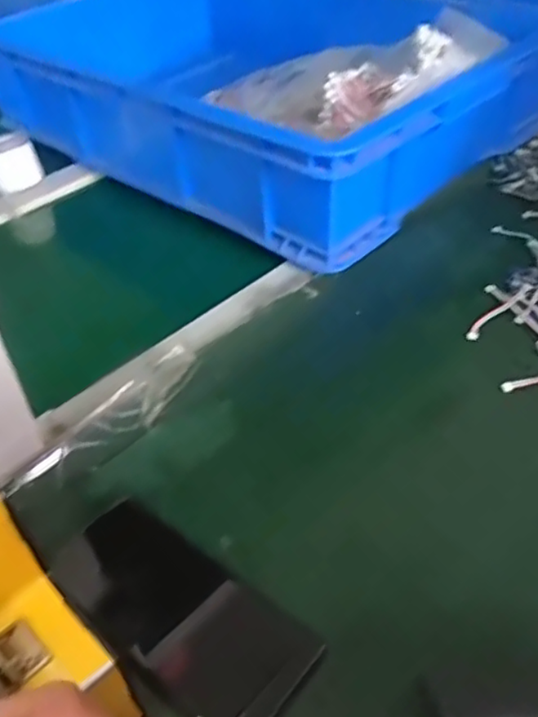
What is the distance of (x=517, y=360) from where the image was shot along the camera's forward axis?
50.6cm

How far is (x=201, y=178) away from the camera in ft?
2.142

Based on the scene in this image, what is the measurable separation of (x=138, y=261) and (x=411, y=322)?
0.393 meters

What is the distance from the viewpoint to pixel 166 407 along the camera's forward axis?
0.472 m

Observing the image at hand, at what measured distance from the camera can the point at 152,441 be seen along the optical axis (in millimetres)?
454

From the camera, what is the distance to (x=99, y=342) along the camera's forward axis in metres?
0.815

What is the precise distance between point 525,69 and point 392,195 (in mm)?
206

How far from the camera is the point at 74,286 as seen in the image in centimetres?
79.9

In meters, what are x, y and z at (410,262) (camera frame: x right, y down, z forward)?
(0.131, -0.088, 0.602)

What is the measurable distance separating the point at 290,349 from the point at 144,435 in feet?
0.449

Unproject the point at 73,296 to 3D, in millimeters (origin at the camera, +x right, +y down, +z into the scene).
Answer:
(-248, -77, 801)

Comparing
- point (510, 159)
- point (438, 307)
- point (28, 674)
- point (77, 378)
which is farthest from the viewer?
point (77, 378)

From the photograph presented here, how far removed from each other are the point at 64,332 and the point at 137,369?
1.133 ft

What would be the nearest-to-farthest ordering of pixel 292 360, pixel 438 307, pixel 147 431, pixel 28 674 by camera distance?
pixel 28 674
pixel 147 431
pixel 292 360
pixel 438 307

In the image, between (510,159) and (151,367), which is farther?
(510,159)

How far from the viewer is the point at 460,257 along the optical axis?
62.1 centimetres

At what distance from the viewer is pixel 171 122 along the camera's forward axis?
2.083ft

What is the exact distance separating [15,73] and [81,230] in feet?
0.644

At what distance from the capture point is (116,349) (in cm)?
82.0

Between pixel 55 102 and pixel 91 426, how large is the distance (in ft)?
1.574

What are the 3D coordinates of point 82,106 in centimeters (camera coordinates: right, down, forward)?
(-20.7, -27.8, 72.3)

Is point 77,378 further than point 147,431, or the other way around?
point 77,378

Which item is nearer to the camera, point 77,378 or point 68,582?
point 68,582
